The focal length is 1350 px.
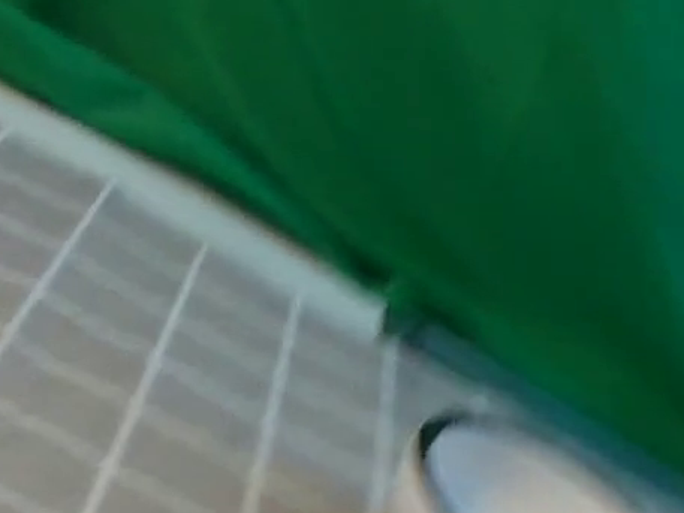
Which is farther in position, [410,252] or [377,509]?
[410,252]

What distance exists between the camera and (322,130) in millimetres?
651

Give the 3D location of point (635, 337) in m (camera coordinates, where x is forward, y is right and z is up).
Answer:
(0.659, 0.145, -0.040)

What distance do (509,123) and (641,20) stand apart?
7.5 centimetres

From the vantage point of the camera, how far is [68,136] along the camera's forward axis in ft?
2.115

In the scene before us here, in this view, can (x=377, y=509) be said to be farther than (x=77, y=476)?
Yes

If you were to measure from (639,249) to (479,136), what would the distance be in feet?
0.305

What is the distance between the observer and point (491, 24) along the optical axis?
0.613 metres

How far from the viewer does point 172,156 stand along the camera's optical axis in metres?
0.660

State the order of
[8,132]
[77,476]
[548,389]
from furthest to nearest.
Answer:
[548,389], [8,132], [77,476]

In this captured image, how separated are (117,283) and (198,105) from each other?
0.468 feet

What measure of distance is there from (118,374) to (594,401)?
0.930 ft

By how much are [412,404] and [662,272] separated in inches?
5.51

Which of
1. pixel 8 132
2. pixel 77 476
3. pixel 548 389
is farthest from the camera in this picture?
pixel 548 389

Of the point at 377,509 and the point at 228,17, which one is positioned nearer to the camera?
the point at 377,509

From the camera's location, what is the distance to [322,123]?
25.57 inches

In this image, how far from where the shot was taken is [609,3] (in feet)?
1.964

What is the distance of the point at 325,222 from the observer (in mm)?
667

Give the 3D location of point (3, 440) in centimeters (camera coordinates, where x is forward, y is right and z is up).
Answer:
(41.6, -10.3, -5.6)

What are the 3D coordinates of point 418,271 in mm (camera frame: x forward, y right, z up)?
(670, 38, -7)

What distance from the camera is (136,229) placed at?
0.599 meters

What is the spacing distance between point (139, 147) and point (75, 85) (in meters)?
0.041

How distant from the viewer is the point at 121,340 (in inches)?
19.97
